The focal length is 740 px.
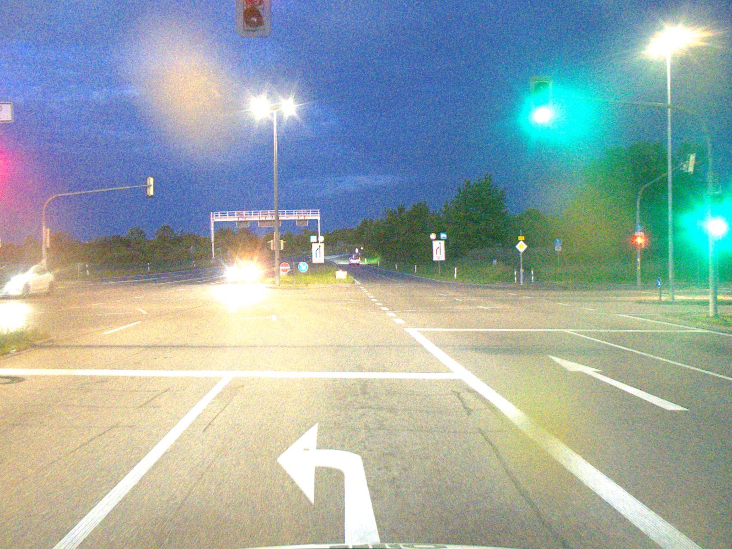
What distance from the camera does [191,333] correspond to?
16.7 metres

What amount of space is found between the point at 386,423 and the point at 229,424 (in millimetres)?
1523

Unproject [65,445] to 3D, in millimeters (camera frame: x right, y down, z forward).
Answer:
(-2592, 1405, 6319)

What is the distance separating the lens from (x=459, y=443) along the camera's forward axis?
665cm

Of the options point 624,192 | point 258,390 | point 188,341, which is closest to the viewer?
point 258,390

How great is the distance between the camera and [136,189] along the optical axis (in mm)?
47344

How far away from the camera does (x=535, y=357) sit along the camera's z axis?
1262 centimetres

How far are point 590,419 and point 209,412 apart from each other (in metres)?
3.95

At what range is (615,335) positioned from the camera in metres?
16.6

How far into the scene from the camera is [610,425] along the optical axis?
24.1ft

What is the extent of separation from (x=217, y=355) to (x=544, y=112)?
12.7 m

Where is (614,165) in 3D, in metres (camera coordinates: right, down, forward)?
(20.72, -8.68, 62.01)

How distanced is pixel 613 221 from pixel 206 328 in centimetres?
5143

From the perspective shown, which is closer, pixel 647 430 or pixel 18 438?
pixel 18 438

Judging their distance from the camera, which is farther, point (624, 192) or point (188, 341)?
point (624, 192)

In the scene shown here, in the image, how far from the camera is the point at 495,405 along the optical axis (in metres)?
8.29

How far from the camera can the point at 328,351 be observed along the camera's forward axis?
13.3 metres

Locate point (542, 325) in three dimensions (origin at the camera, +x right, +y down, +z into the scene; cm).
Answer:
(462, 127, 1945)

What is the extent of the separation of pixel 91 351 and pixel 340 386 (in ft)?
18.9

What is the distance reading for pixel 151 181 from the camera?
47724 mm

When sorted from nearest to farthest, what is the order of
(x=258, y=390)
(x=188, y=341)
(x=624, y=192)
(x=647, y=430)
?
(x=647, y=430) < (x=258, y=390) < (x=188, y=341) < (x=624, y=192)

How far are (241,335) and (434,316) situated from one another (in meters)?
8.03

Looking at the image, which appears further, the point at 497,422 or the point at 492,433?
the point at 497,422
